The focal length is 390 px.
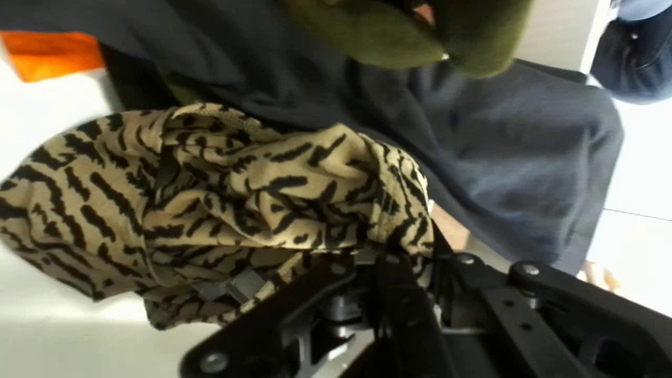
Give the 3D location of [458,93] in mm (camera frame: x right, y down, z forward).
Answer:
(56, -46, 178)

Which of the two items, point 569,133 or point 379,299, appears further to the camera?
point 569,133

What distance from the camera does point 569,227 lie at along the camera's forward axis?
18.7 centimetres

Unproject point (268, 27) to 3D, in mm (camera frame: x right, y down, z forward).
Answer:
(-25, -59, 138)

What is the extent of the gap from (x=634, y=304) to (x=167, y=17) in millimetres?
164

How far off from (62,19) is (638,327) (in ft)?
0.589

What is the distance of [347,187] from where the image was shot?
0.141 metres

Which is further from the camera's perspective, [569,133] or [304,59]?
[569,133]

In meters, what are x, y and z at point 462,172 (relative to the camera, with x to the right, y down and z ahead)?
(0.054, -0.008, 0.168)

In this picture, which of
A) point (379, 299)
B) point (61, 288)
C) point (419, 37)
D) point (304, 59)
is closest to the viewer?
point (379, 299)

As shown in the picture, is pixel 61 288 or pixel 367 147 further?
pixel 61 288

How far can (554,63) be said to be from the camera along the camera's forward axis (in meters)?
0.209

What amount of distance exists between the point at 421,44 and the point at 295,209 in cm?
7.3

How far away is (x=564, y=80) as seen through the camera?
187 millimetres

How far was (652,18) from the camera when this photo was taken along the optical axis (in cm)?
82.4

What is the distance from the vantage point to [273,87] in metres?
0.154

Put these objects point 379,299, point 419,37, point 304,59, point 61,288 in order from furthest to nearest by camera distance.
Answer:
point 61,288 → point 304,59 → point 419,37 → point 379,299

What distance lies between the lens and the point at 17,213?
15.5cm

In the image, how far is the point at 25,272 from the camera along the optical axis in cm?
17.4

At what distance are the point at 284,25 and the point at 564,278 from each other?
12.5 centimetres

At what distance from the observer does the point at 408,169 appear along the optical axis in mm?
144

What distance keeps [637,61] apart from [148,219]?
3.480ft

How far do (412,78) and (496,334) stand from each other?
0.121 metres
